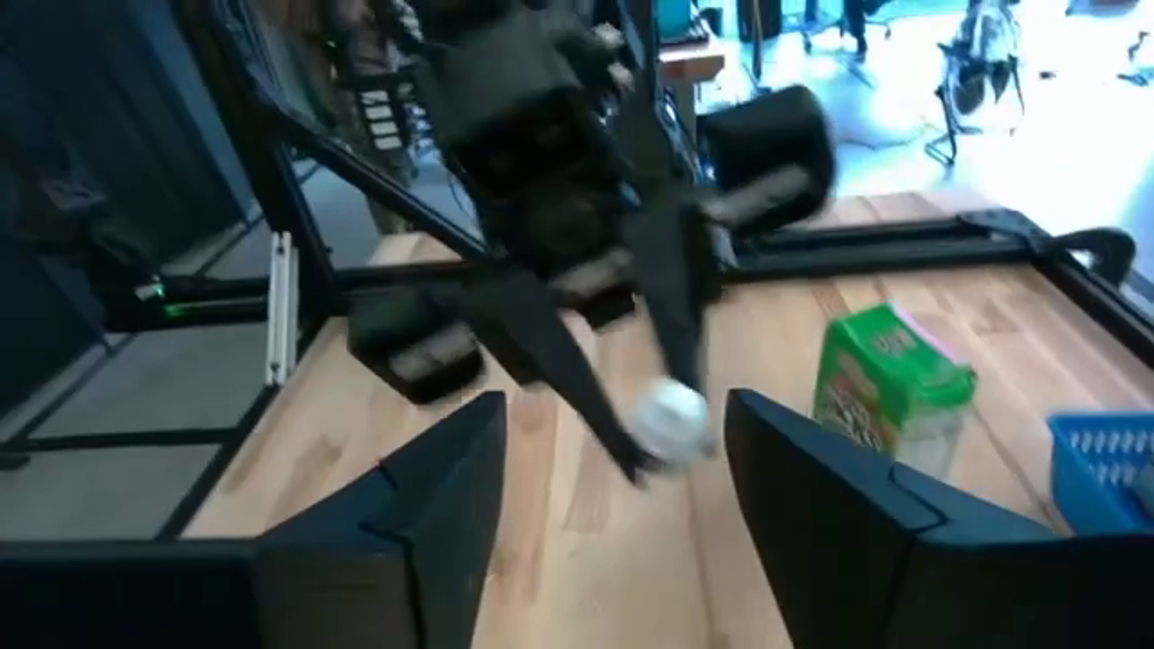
[request] the cap how wide
(in m) Reply in plain English.
[reply] The cap has a width of 0.024 meters.
[request] Say the depth of the cap. (in m) Reply in plain English.
[reply] The z-distance from the camera to the cap is 0.154 meters.
